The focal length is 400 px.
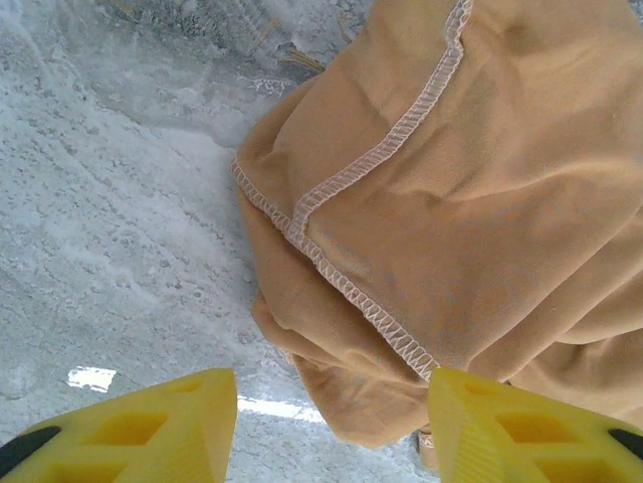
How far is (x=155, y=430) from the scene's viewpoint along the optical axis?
71mm

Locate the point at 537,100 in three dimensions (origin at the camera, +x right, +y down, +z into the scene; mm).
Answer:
(68, -46, 126)

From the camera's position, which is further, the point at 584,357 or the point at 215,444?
the point at 584,357

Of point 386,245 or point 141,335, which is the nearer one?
point 386,245

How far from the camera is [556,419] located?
0.222ft

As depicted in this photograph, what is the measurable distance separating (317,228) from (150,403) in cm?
7.4

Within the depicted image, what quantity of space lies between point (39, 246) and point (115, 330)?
0.135ft

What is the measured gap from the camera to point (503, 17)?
0.393 ft

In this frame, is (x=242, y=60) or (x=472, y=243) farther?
(x=242, y=60)

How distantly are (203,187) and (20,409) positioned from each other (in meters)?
0.109

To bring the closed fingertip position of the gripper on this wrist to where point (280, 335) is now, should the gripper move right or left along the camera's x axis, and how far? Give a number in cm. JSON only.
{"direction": "left", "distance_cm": 1.8}

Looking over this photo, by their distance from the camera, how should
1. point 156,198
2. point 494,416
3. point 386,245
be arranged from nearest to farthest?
point 494,416 → point 386,245 → point 156,198

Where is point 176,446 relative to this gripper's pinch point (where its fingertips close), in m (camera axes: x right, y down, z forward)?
(-0.025, -0.003, -0.032)

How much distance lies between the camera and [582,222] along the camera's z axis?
0.133m

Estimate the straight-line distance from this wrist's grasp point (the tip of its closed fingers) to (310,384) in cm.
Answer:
7.7

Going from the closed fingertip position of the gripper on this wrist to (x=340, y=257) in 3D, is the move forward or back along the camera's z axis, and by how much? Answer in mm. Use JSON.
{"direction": "forward", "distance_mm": 37}

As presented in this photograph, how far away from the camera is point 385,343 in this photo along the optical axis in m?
0.129

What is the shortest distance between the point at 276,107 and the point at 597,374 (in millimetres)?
172

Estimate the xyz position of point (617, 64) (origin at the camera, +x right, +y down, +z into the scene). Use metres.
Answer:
(0.095, -0.057, 0.127)

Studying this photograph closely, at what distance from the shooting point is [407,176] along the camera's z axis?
128 millimetres

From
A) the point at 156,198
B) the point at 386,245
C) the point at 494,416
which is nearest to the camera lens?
the point at 494,416

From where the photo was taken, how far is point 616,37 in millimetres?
124

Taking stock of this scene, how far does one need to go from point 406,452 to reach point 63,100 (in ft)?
0.698

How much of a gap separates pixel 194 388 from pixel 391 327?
0.065m

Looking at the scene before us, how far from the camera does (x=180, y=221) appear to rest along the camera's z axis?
15.4cm

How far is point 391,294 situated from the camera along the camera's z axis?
127 mm

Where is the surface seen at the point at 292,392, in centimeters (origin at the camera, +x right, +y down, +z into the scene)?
(-1.5, 6.7, 17.6)
